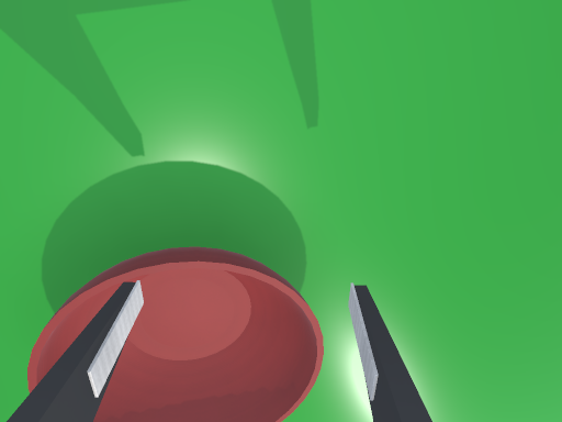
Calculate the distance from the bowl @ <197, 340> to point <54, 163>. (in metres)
0.111
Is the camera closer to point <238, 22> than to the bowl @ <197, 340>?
yes
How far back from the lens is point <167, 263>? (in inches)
5.2
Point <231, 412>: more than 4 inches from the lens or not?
yes
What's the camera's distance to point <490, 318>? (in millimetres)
253
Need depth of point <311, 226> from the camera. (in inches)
7.4
